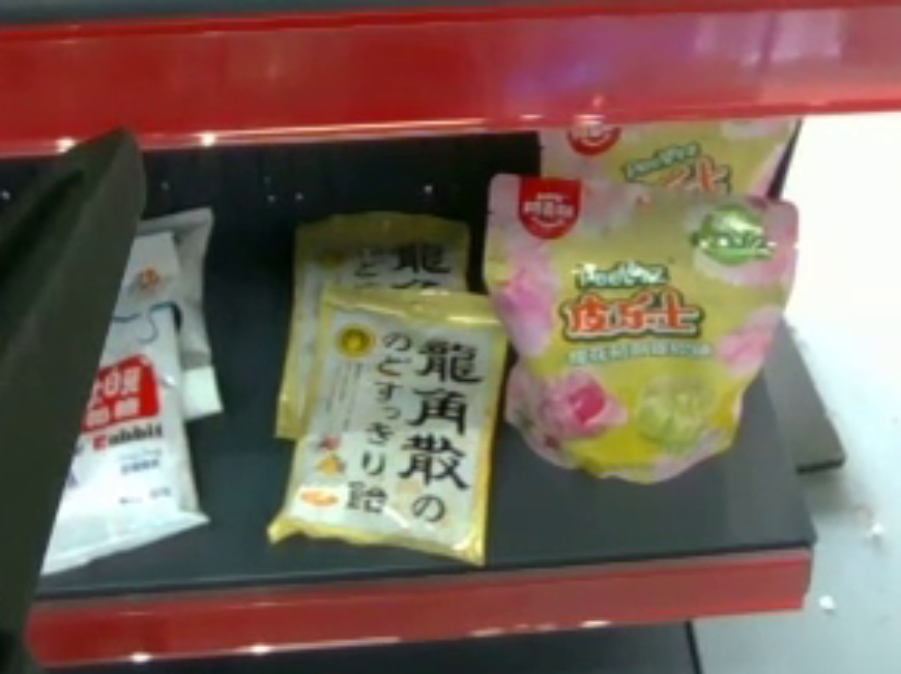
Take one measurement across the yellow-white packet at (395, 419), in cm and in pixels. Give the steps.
Real span ~ 12.3 cm
Opposite edges: (312, 409), (490, 431)
Span in the image = sqrt((490 - 312)**2 + (431 - 409)**2) = 179 px
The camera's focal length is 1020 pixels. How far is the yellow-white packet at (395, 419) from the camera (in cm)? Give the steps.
Depth = focal length * real span / span in the image = 1020 * 12.3 / 179 = 70.1 cm
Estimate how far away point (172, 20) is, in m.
0.309
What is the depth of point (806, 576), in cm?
68.2
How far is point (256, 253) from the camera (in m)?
0.816
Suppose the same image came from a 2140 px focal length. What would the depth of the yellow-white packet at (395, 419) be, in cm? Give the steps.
Depth = focal length * real span / span in the image = 2140 * 12.3 / 179 = 147.1 cm
